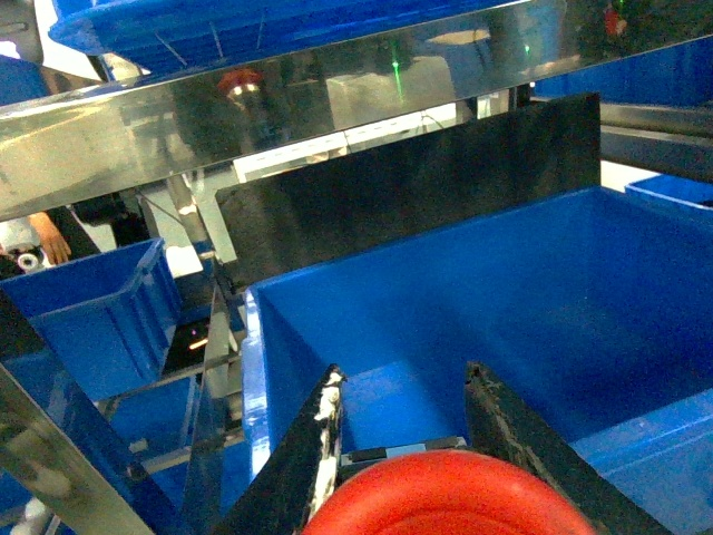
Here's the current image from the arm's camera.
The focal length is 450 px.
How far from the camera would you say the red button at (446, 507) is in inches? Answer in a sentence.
Its depth is about 2.5 inches.

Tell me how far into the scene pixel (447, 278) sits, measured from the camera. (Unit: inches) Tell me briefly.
Maybe 22.0 inches.

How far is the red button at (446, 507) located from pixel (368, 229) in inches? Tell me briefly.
18.7 inches or so.

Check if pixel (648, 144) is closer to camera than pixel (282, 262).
no

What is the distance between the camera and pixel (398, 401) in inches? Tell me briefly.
Approximately 20.9 inches.

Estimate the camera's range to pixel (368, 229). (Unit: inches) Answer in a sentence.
That's 20.9 inches.

